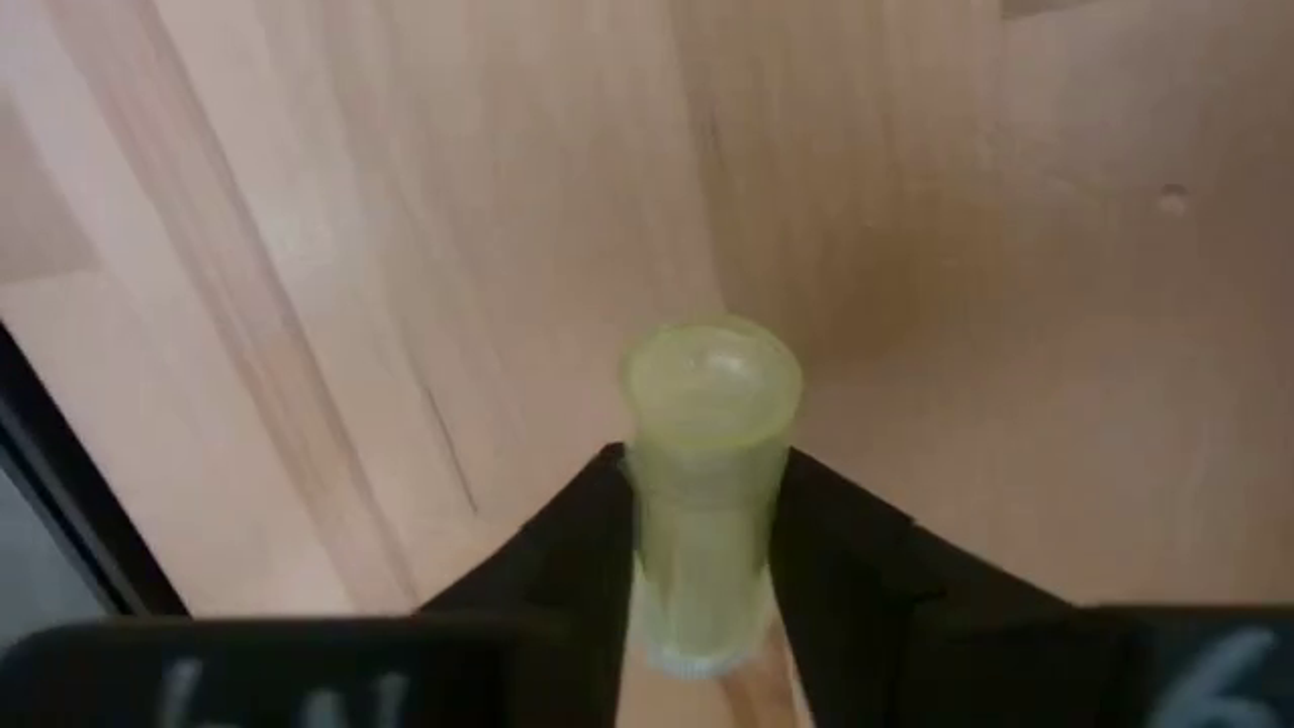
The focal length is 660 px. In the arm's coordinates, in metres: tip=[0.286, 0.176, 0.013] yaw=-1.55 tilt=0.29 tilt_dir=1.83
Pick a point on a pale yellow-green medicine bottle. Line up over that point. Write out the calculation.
Pale yellow-green medicine bottle: at (712, 553)
Going straight down, the gripper lands at: (708, 475)
Error right in the image ≈ 0.004 m
Error up in the image ≈ -0.004 m
Image right, in the arm's axes = (cos(yaw), sin(yaw)) = (cos(-1.55), sin(-1.55)) = (0.021, -1.000)
Image up, in the arm's axes = (-sin(yaw), cos(yaw)) = (1.000, 0.021)
Move = error right · image right + error up · image up = 0.004 · (0.021, -1.000) + (-0.004) · (1.000, 0.021) = (-0.004, -0.004) m
Target = tip + move = (0.286, 0.176) + (-0.004, -0.004) = (0.282, 0.172) m
Distance to move = √((-0.004)² + (-0.004)²) = 0.006 m
Lined up to begin with (within 0.02 m)? 0.006 < 0.02, so yes
